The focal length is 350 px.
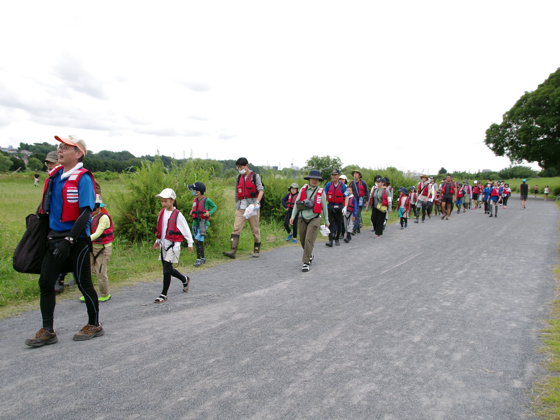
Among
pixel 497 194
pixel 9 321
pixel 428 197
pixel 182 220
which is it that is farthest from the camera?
pixel 497 194

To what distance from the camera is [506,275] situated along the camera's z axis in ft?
23.5

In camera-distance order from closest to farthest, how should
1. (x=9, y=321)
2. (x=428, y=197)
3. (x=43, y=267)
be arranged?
(x=43, y=267) < (x=9, y=321) < (x=428, y=197)

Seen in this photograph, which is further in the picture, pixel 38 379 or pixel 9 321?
pixel 9 321

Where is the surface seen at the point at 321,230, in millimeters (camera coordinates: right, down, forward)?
(882, 440, 7547)

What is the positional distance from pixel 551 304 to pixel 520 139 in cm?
4512

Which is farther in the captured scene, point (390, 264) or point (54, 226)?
point (390, 264)

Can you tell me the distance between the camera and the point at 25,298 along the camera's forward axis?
16.8 feet

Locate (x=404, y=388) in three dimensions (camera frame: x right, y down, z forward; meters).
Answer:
(1.09, 1.56, 3.09)

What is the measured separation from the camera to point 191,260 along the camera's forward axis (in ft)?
26.1

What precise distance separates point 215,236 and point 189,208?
3.44 feet

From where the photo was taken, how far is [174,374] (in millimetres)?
3175

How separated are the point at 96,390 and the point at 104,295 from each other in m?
2.69

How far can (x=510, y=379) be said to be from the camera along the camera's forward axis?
3.29 metres

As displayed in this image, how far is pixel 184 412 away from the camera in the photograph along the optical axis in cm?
265

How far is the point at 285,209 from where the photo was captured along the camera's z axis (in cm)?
1434

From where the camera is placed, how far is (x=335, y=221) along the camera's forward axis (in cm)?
1095

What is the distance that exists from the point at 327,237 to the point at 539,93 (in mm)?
42460

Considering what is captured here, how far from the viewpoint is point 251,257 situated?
8790 mm

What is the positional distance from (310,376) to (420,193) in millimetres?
15019

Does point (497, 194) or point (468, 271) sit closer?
point (468, 271)

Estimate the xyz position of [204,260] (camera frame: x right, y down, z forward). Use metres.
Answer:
(-1.70, 1.14, 7.84)

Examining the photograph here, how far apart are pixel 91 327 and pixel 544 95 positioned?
4996 centimetres
